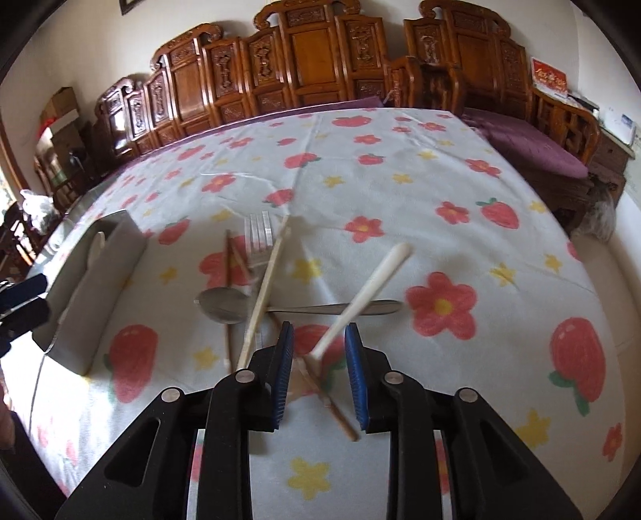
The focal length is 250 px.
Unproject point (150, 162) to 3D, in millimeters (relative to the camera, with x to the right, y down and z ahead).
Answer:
(-505, -324, 562)

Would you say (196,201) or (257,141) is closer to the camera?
(196,201)

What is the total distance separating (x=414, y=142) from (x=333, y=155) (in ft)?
0.44

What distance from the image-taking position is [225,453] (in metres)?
0.04

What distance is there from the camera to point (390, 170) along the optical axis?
0.917 ft

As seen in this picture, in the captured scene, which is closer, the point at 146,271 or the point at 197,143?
the point at 146,271

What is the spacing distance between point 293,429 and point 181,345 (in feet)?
0.36

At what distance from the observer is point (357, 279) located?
18.3cm

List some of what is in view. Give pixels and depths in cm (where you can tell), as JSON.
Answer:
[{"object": "cream chopstick", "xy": [267, 280], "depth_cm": 18.9}, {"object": "white plastic utensil", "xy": [373, 288]}, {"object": "white cloth", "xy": [401, 180], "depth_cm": 26.2}, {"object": "metal spoon", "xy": [224, 306], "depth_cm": 17.1}, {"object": "metal fork", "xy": [259, 238], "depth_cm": 22.9}, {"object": "tray", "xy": [92, 288]}]

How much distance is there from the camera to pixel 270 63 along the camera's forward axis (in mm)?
868

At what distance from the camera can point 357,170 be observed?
11.33 inches

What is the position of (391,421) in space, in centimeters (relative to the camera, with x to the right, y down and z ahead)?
(2.3, 4.7, 6.4)

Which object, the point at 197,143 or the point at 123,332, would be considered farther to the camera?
the point at 197,143

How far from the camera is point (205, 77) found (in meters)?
0.92

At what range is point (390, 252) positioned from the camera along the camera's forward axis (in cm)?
19.3

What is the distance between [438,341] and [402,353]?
26 millimetres

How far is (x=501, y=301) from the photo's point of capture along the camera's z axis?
0.15 m

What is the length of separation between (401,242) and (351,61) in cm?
113.4
